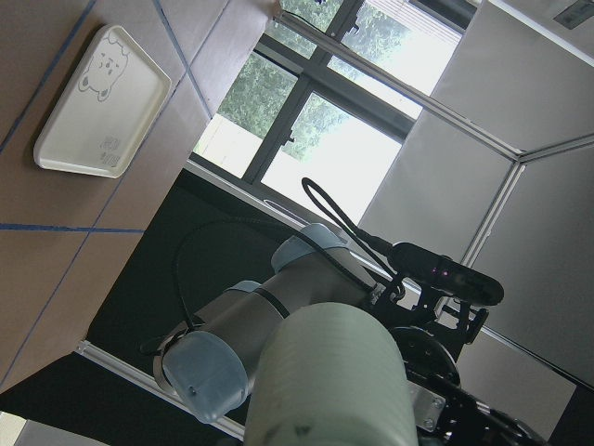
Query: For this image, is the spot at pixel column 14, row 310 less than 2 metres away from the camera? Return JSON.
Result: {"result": true}
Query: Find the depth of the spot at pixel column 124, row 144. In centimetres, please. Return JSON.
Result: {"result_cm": 82.3}
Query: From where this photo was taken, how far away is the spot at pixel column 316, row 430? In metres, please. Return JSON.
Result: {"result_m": 0.123}
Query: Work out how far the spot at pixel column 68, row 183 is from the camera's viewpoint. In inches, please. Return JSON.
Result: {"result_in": 27.7}
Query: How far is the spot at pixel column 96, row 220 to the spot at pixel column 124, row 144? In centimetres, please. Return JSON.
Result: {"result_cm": 18.4}
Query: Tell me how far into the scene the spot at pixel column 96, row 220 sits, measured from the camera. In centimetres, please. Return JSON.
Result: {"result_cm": 89.5}
